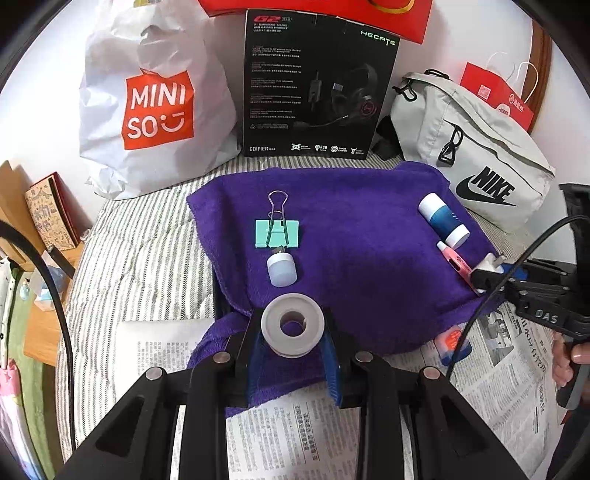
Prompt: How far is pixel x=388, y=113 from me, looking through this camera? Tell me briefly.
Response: Pixel x=388, y=113 sits 361 millimetres from the camera.

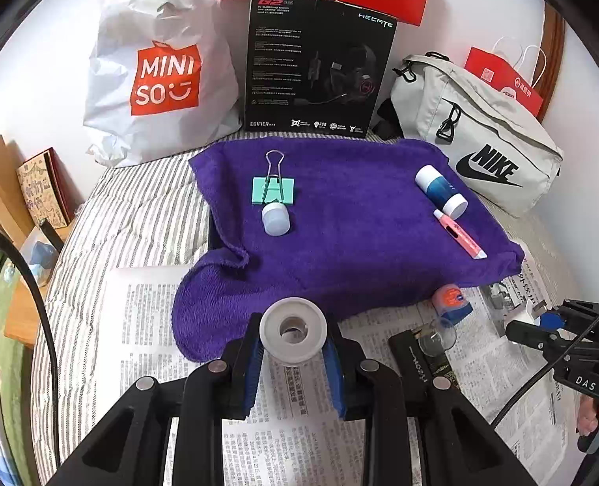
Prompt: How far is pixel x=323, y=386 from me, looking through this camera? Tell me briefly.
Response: Pixel x=323, y=386 sits 143 millimetres from the camera.

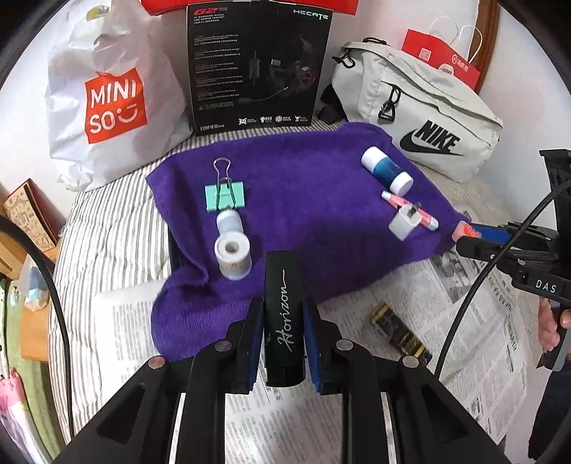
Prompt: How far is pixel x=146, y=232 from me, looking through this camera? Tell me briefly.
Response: Pixel x=146, y=232 sits 211 millimetres from the camera.

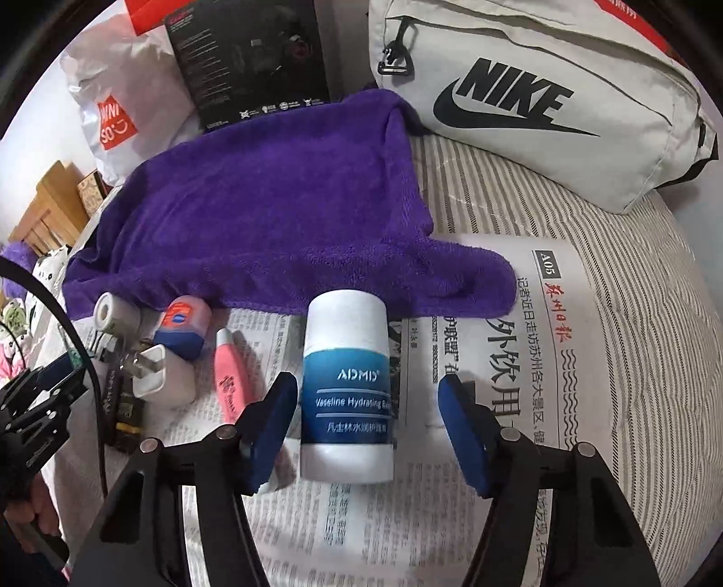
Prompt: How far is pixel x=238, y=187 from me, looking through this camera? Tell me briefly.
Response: Pixel x=238, y=187 sits 213 millimetres from the camera.

